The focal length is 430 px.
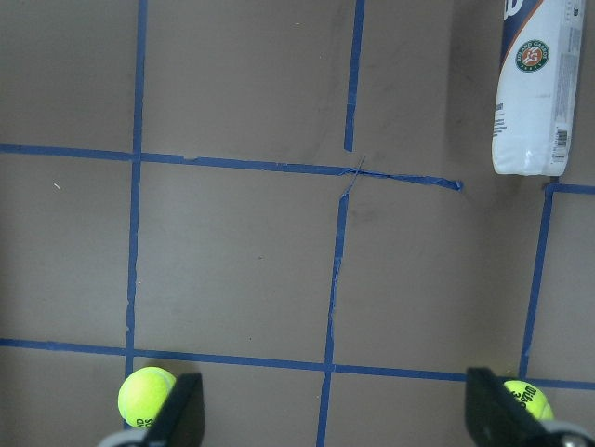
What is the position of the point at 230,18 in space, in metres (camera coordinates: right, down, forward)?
(-0.082, -0.228, 0.485)

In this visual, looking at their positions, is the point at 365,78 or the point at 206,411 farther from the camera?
the point at 206,411

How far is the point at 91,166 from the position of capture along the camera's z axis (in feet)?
1.671

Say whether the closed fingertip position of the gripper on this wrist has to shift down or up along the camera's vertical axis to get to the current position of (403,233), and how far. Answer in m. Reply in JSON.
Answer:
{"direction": "up", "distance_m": 0.045}

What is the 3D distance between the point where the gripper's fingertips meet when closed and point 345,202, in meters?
0.362

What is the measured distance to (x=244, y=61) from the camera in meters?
0.491

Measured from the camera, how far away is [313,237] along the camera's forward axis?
1.693 ft

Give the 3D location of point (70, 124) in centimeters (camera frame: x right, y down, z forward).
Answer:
(-27.3, -11.3, 50.3)

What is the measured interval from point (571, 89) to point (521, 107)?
0.163 ft

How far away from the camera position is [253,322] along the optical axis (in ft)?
1.740

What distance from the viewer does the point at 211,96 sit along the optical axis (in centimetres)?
49.7

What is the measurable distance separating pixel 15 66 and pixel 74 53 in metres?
0.073

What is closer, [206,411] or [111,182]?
[111,182]

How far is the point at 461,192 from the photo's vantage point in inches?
19.96

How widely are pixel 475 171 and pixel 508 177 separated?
0.039 m

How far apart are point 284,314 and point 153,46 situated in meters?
0.349

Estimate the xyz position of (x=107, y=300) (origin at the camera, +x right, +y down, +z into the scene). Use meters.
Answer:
(-0.242, 0.099, 0.531)

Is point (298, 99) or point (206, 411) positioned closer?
point (298, 99)

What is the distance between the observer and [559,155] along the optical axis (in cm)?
43.1

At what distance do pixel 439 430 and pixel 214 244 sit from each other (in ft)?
1.206

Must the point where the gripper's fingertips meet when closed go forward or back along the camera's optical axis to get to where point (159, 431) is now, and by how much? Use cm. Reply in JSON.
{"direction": "back", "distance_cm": 4.9}

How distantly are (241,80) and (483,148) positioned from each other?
29.2 centimetres

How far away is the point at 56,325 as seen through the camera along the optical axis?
537 mm

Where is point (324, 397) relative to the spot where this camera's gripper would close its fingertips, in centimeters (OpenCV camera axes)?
(1.7, 16.2, 38.1)

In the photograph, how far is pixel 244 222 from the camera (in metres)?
0.515
